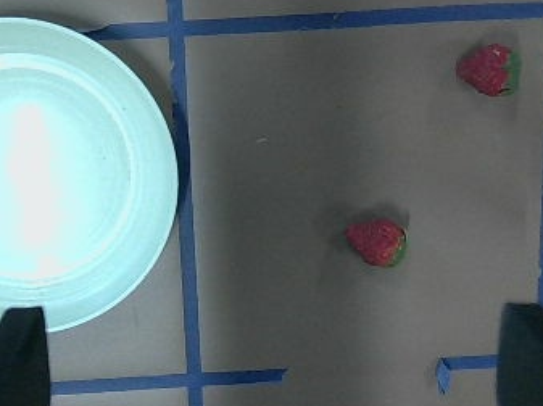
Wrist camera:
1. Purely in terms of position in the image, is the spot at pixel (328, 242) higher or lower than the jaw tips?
higher
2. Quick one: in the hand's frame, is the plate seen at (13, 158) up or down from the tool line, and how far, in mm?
36 millimeters down
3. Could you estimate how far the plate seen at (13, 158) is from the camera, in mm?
roughly 473 millimeters
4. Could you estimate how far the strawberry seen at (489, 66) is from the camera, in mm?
roughly 449 millimeters
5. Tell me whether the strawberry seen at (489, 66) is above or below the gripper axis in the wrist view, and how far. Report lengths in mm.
23 millimeters up
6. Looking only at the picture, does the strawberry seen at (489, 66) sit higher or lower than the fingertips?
higher
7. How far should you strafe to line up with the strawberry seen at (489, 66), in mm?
143 millimeters right
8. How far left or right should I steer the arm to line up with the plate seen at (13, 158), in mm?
146 millimeters left
